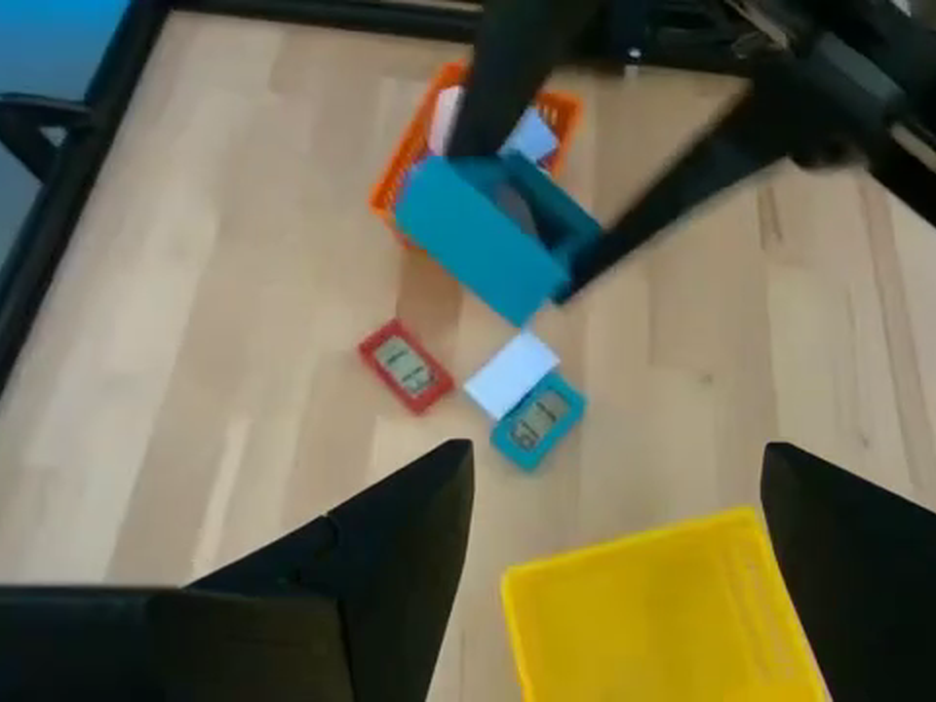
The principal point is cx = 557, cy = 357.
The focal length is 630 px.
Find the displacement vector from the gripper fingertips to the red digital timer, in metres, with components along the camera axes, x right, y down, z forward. (-0.110, -0.009, 0.320)
